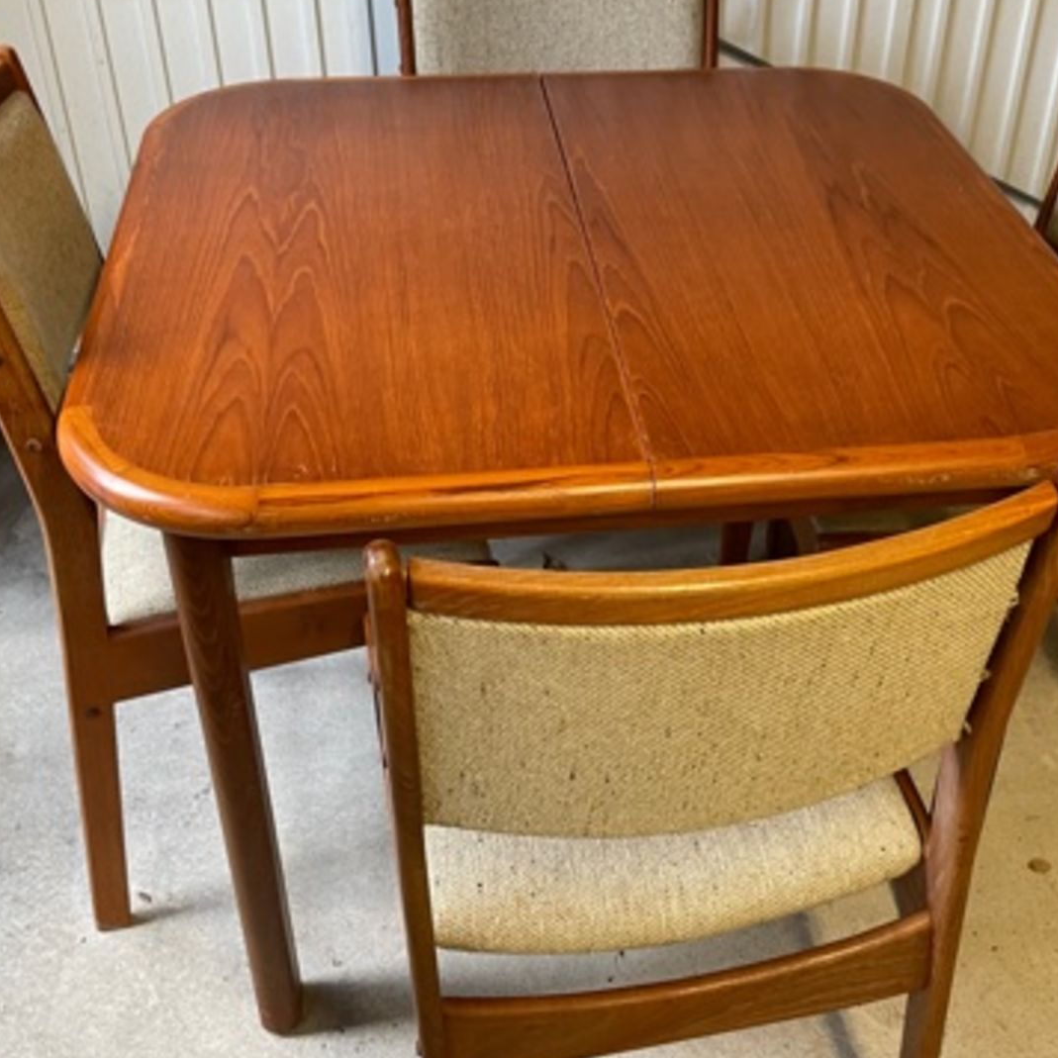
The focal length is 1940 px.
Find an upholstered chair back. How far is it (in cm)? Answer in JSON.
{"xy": [693, 709], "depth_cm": 132.2}
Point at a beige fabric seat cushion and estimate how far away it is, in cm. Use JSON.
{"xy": [660, 878], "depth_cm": 157.6}
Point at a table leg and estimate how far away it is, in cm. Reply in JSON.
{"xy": [235, 771], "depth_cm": 171.4}
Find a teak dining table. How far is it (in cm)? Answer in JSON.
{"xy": [554, 336], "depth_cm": 167.5}
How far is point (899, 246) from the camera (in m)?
1.851
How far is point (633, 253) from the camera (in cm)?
181.4
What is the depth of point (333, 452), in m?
1.529
